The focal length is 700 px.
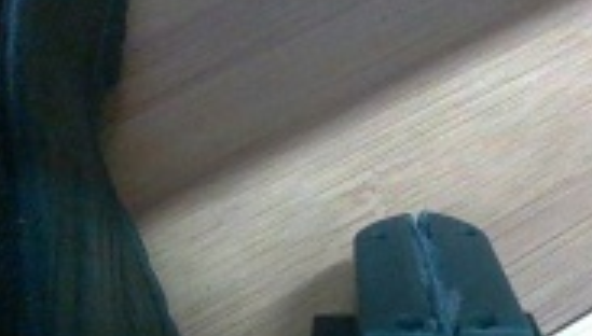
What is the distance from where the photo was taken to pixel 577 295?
0.11 metres

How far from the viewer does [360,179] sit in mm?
130

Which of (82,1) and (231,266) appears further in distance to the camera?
(82,1)

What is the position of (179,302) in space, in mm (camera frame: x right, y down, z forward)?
(-20, 24, 123)

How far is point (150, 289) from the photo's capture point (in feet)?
0.40

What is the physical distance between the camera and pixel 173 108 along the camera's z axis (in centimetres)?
15.0

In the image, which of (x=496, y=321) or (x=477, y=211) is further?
(x=477, y=211)

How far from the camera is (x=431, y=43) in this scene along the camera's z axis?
0.479 feet

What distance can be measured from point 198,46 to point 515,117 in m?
0.07

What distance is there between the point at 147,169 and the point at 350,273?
1.89 inches

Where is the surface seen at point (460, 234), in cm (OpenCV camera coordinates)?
(2.2, 0.9, 9.4)

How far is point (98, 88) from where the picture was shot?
0.497 ft

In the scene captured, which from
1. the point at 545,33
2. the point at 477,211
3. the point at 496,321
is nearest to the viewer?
the point at 496,321

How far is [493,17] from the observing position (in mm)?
147

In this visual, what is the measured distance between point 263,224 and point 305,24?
50 mm

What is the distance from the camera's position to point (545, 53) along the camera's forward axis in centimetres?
13.9

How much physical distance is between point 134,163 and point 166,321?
0.04 metres

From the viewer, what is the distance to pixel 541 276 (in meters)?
0.11

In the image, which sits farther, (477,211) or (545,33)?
(545,33)

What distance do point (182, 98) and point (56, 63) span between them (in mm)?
37

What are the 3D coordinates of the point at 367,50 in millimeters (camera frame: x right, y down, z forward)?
(15, -24, 149)

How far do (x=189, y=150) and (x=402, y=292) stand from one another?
0.239ft

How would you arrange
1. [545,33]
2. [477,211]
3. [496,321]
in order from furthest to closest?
[545,33]
[477,211]
[496,321]
